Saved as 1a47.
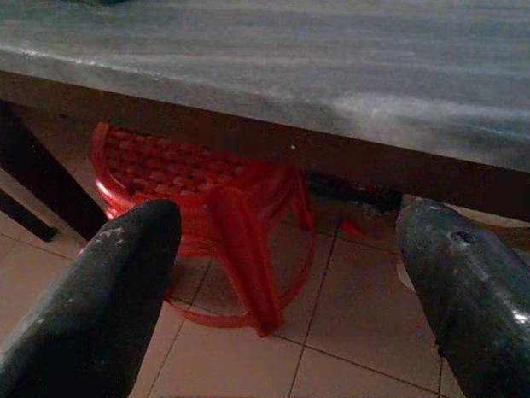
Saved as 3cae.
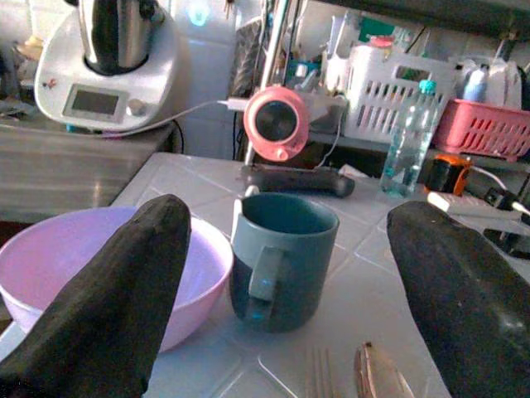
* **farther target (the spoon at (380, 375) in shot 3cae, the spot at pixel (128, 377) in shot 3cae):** the spoon at (380, 375) in shot 3cae
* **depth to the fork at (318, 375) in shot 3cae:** 23.1 centimeters
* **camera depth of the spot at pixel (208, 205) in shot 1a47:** 41.7 centimeters
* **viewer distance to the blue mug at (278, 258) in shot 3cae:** 22.3 centimeters
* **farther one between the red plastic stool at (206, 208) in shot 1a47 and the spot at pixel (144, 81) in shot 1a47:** the red plastic stool at (206, 208) in shot 1a47
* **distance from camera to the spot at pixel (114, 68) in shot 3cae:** 75.7 centimeters
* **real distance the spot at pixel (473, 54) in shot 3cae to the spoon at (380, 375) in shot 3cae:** 108.9 centimeters
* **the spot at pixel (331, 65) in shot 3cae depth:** 79.6 centimeters
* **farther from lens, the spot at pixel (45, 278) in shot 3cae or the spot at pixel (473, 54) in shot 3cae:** the spot at pixel (473, 54) in shot 3cae
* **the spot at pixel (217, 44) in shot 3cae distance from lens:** 94.0 centimeters
